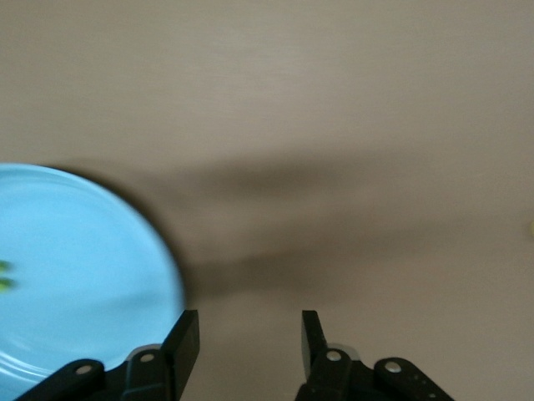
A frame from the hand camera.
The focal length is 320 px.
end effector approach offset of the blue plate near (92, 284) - 3 inches
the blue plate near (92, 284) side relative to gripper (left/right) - left
